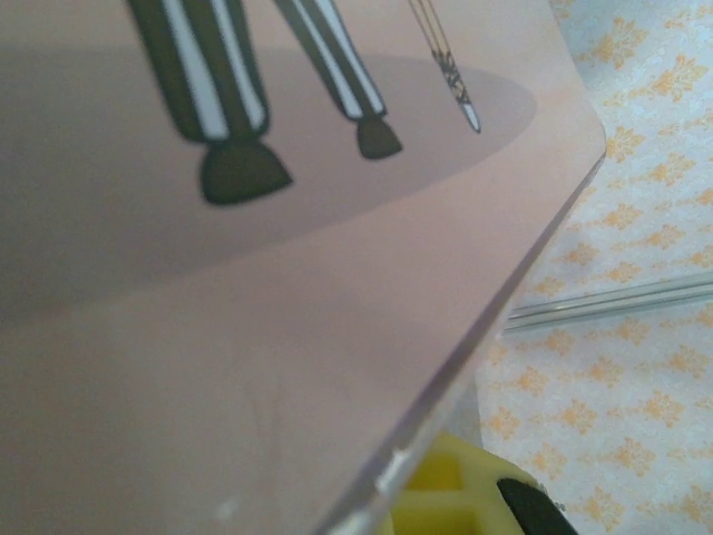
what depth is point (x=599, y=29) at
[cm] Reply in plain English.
Roughly 47.5cm from the viewpoint.
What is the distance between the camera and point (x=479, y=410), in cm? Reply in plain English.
Close to 82.1cm.
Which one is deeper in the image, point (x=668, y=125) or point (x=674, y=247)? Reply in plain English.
Point (x=674, y=247) is further away.
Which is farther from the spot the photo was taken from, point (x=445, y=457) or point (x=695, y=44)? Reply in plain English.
Point (x=695, y=44) is further.
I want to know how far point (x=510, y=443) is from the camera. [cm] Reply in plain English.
76.5cm, roughly.
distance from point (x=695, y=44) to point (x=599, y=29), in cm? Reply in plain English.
10.9cm
